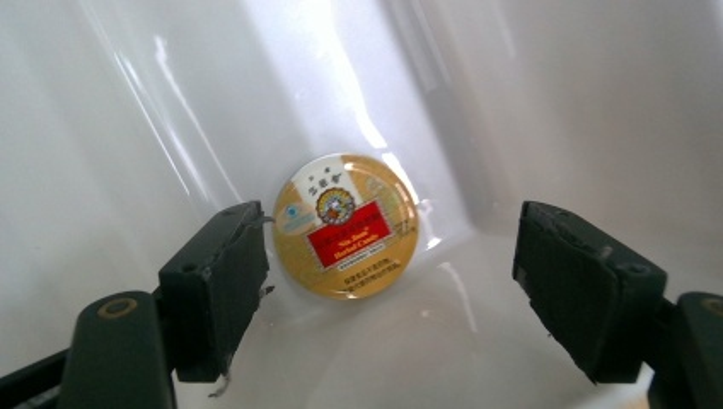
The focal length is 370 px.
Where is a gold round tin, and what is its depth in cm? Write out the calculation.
Pixel: (345, 210)
Endpoints: (345, 155), (345, 299)
Apparent size = 299 - 155 = 144 px
Physical size ≈ 6.8 cm
Distance = focal length * physical size / apparent size = 370 * 6.8 / 144 = 17.5 cm
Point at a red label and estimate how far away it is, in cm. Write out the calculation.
Pixel: (338, 242)
Endpoints: (315, 251), (382, 217)
Apparent size = sqrt((382 - 315)^2 + (251 - 217)^2) = 75 px
Physical size ≈ 3.5 cm
Distance = focal length * physical size / apparent size = 370 * 3.5 / 75 = 17.3 cm
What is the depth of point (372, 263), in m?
0.18
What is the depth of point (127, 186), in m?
0.18
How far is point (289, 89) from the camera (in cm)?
18.8
